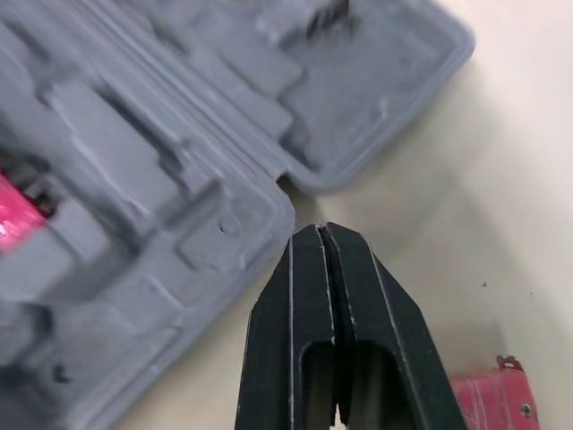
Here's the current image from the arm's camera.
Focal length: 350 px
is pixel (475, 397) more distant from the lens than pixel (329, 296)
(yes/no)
Yes

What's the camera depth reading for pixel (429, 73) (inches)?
6.4 in

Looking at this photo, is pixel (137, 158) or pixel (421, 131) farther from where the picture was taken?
Pixel (421, 131)

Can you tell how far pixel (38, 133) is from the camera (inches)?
5.3 in

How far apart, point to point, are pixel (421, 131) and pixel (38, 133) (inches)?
6.3 in

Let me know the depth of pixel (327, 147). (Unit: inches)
5.8 in

